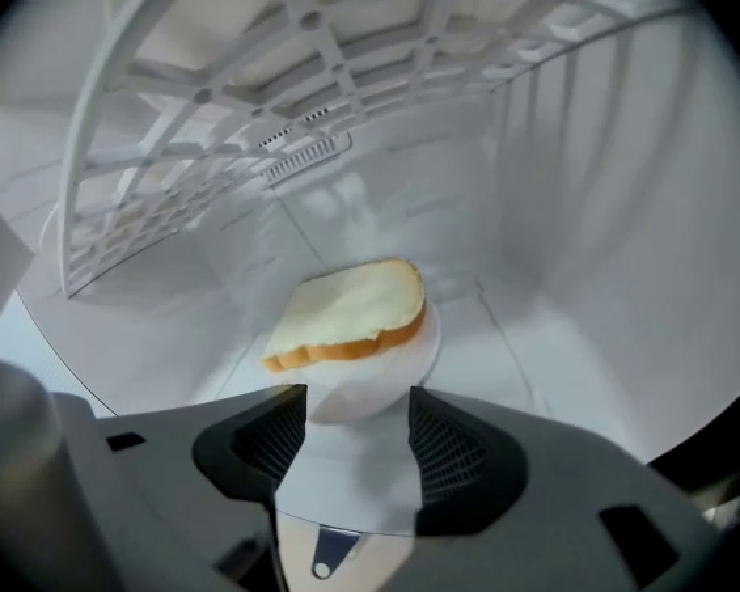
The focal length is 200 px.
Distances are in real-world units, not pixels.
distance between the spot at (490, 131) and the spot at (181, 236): 13.4 inches
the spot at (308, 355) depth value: 5.5 inches
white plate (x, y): (377, 377)
